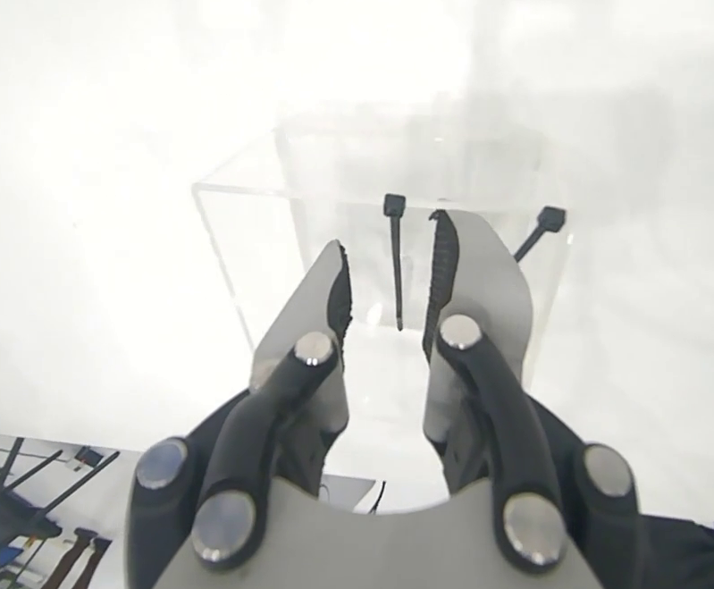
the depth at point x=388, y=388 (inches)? 8.2
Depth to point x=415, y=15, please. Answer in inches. 3.7
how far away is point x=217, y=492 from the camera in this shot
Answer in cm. 7.1
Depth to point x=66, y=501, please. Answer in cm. 339.3
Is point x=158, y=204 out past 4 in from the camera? Yes
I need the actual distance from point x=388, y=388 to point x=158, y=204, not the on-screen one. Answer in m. 0.135
